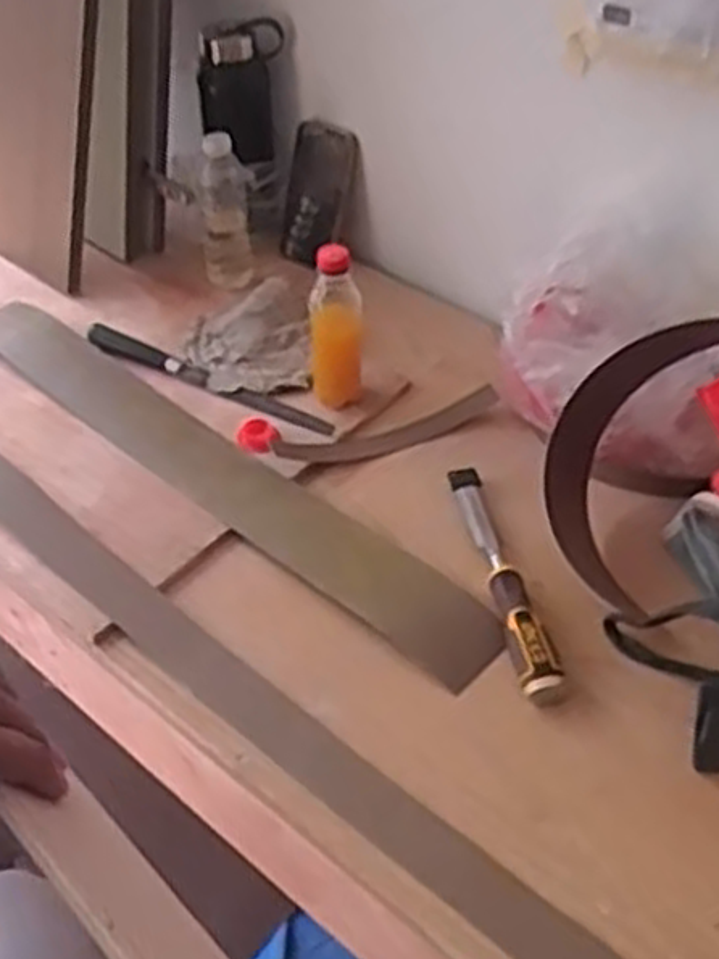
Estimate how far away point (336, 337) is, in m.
1.142
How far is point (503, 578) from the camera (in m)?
1.009
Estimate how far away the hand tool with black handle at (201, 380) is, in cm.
125.5
